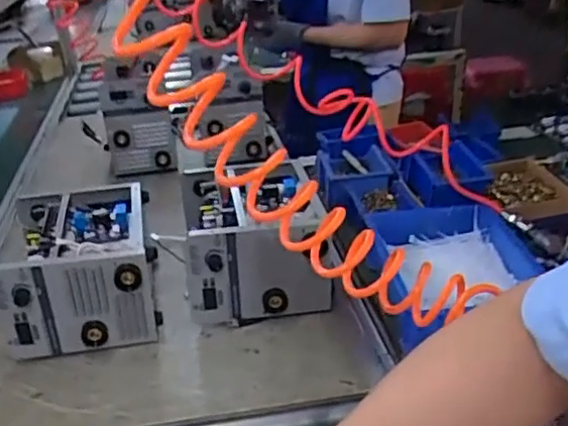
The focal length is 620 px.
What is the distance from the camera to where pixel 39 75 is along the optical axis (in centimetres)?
251.7

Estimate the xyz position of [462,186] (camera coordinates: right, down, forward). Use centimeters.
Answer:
(29.9, -4.0, 108.4)

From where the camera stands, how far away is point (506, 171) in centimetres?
127.5

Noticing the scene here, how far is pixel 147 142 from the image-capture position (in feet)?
4.884

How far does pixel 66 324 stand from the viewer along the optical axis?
2.867ft

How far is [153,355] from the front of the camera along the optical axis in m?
0.894

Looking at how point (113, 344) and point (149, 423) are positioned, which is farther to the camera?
point (113, 344)

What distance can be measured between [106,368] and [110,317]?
0.245 feet

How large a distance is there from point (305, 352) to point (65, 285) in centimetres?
35.5

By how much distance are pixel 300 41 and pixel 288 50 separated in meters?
0.066

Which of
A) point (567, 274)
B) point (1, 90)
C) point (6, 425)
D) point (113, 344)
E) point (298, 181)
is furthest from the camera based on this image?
point (1, 90)

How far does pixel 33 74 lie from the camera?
96.78 inches

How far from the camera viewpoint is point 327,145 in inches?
54.02

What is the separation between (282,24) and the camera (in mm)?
1640

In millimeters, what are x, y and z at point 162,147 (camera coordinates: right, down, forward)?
(-291, -150, 1509)

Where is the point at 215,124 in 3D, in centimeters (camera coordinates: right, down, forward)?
(-16.4, -20.2, 150.6)

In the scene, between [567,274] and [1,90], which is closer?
[567,274]

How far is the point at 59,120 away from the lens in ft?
6.921

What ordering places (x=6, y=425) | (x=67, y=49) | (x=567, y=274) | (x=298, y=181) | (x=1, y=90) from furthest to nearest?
(x=67, y=49), (x=1, y=90), (x=298, y=181), (x=6, y=425), (x=567, y=274)

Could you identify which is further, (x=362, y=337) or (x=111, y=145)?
(x=111, y=145)

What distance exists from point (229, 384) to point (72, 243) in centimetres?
30.6

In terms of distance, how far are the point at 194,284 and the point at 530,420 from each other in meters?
0.619

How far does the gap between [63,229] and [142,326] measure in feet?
0.685
